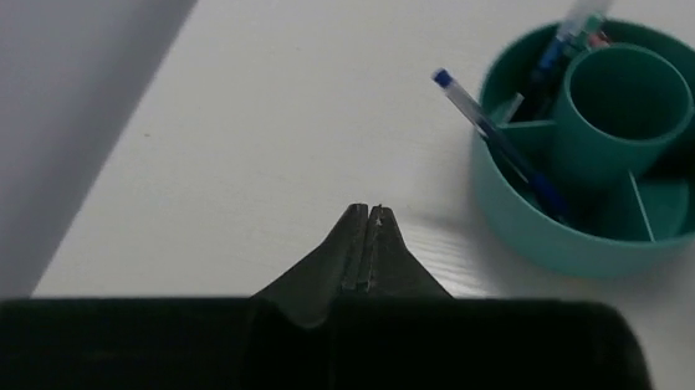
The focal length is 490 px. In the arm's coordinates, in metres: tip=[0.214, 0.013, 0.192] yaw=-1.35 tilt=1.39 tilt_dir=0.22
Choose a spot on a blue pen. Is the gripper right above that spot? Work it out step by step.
Blue pen: pixel (551, 200)
Going straight down, the gripper lands at: (388, 327)
Offset right in the image ≈ 0.095 m
Offset up in the image ≈ 0.058 m
Image right, in the arm's axes = (cos(yaw), sin(yaw)) = (cos(-1.35), sin(-1.35)) = (0.219, -0.976)
Image up, in the arm's axes = (-sin(yaw), cos(yaw)) = (0.976, 0.219)
Move = offset right × image right + offset up × image up = 0.095 × (0.219, -0.976) + 0.058 × (0.976, 0.219) = (0.077, -0.080) m
Target = tip + move = (0.214, 0.013) + (0.077, -0.080) = (0.291, -0.067) m
Distance to move = √(0.077² + (-0.080)²) = 0.111 m
Lined up (within 0.02 m)? 0.111 ≥ 0.02, so no
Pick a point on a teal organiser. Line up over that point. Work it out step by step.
Teal organiser: pixel (644, 143)
Going straight down, the gripper lands at: (388, 327)
Offset right in the image ≈ 0.127 m
Offset up in the image ≈ 0.064 m
Image right, in the arm's axes = (cos(yaw), sin(yaw)) = (cos(-1.35), sin(-1.35)) = (0.219, -0.976)
Image up, in the arm's axes = (-sin(yaw), cos(yaw)) = (0.976, 0.219)
Move = offset right × image right + offset up × image up = 0.127 × (0.219, -0.976) + 0.064 × (0.976, 0.219) = (0.090, -0.110) m
Target = tip + move = (0.214, 0.013) + (0.090, -0.110) = (0.304, -0.097) m
Distance to move = √(0.090² + (-0.110)²) = 0.142 m
Lined up already (within 0.02 m)? 0.142 ≥ 0.02, so no
